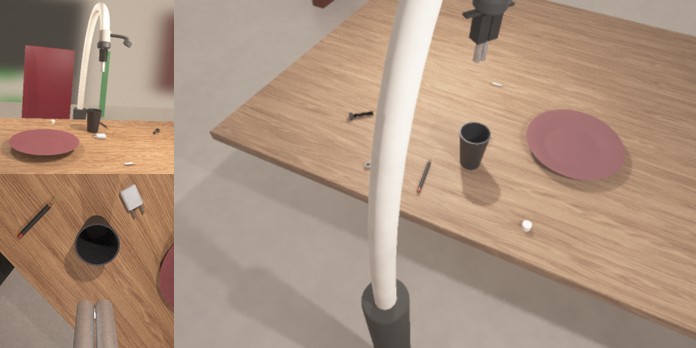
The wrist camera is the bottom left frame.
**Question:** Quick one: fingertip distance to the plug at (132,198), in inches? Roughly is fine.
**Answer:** approx. 11 inches

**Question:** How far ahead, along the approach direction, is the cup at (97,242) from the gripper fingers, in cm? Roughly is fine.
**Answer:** approx. 26 centimetres

